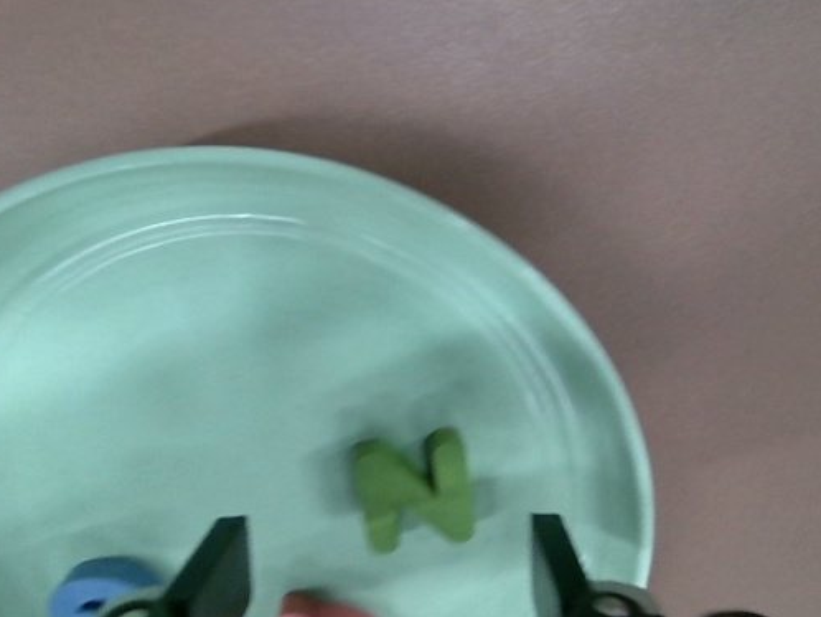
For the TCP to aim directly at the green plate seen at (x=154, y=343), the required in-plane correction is 2.3 inches left and 2.0 inches up.
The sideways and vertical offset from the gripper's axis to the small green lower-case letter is 0.0 inches left and 0.5 inches up.
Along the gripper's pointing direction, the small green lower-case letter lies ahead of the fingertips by 0.2 inches.
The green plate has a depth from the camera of 6.3 inches.
